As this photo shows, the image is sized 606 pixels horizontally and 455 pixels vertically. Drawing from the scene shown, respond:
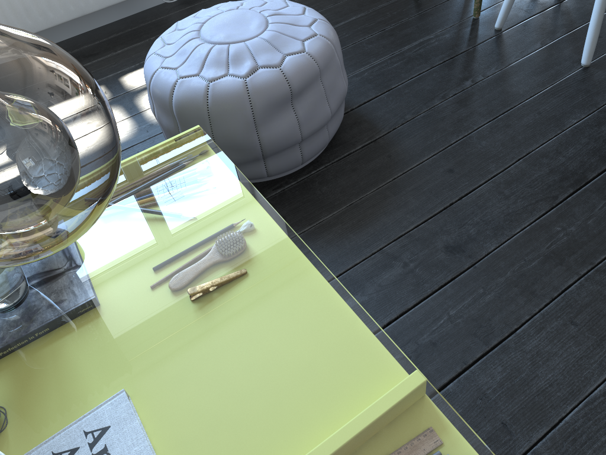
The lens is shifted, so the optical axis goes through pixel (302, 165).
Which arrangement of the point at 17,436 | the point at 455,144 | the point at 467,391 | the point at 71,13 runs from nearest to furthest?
1. the point at 467,391
2. the point at 455,144
3. the point at 71,13
4. the point at 17,436

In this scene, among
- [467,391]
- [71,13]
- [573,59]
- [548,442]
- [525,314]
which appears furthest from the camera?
[71,13]

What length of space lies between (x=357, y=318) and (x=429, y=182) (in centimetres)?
905

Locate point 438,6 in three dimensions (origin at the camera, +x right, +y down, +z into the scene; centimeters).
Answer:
(58, -68, 224)

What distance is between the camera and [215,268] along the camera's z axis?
418 inches

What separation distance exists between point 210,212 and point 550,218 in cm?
968

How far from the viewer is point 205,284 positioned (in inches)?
417

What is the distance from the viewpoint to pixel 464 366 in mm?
1078

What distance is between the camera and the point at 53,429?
31.6ft

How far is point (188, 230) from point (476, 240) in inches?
386

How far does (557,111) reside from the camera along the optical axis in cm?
163

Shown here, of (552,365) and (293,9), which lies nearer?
(552,365)

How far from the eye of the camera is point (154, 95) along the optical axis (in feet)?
4.73

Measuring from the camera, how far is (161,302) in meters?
10.5

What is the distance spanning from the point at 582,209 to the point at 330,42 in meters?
0.80

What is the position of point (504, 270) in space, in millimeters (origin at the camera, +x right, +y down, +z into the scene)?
(478, 249, 1236)

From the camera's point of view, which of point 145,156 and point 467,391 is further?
point 145,156

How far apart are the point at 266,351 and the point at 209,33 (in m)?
9.67

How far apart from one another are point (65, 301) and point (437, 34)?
10.2m

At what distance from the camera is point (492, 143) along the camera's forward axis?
156 cm

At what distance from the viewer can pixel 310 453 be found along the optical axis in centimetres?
478

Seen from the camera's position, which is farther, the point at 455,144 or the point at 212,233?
the point at 212,233

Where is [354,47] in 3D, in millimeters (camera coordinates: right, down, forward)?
(207, -469, 2079)
